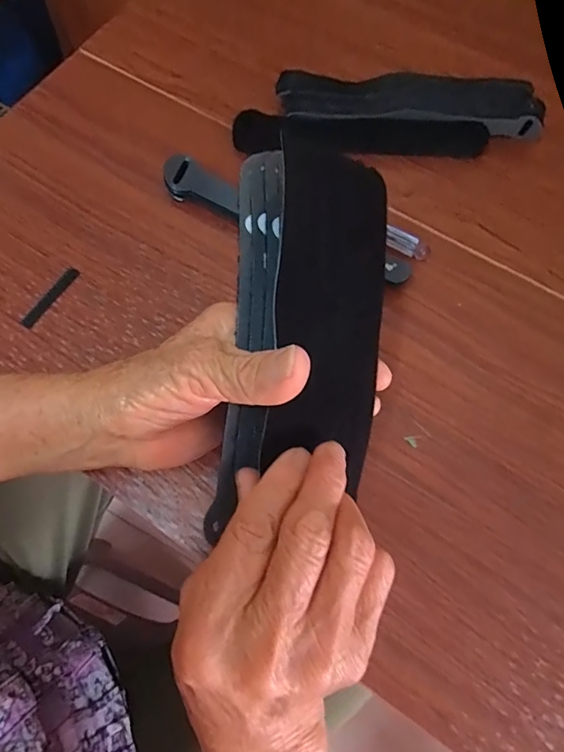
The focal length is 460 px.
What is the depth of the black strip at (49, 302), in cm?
33.7
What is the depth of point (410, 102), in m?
0.355
